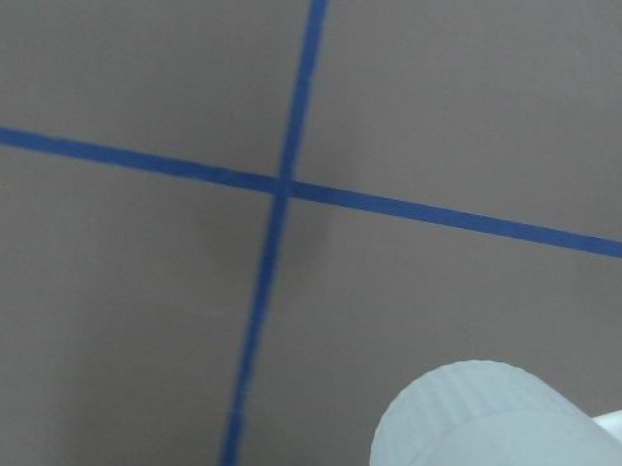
<question>Distance of the spot at pixel column 475, row 351 from the lens?</question>
<answer>14.4 inches</answer>
<question>How far is the spot at pixel column 97, row 36 from me, looking through this camera?</question>
<answer>13.7 inches</answer>
<question>How distant is the spot at pixel column 380, row 72 from the spot at pixel column 97, row 36?</question>
<answer>6.4 inches</answer>
<question>How far back from the lens is the spot at pixel column 44, row 401?</question>
<answer>13.8 inches</answer>
<question>i need the depth for the spot at pixel column 380, row 266</question>
<answer>14.2 inches</answer>
<question>I want to know how far the spot at pixel column 263, row 147 is from the spot at pixel column 44, row 401.</question>
<answer>7.7 inches</answer>
